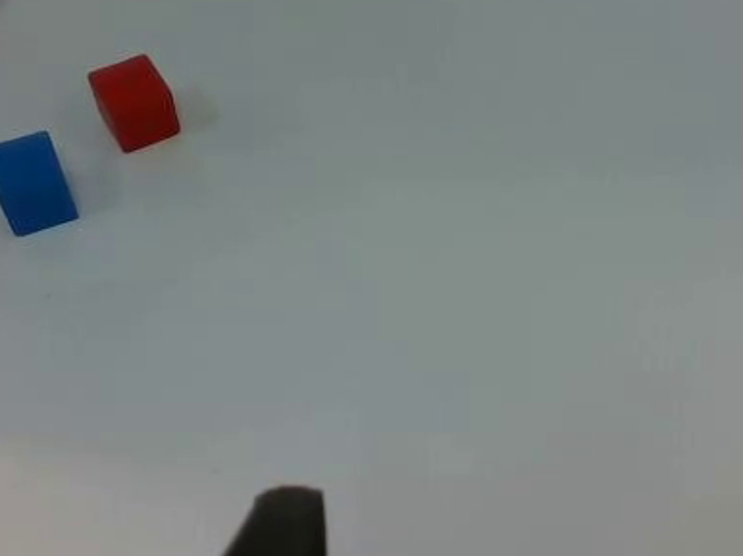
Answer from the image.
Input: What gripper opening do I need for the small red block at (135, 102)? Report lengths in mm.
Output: About 32 mm
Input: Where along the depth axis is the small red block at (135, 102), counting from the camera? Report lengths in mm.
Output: About 526 mm
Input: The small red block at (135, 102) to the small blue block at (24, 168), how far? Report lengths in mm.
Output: About 59 mm
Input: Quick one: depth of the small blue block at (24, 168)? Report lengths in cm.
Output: About 49.9 cm
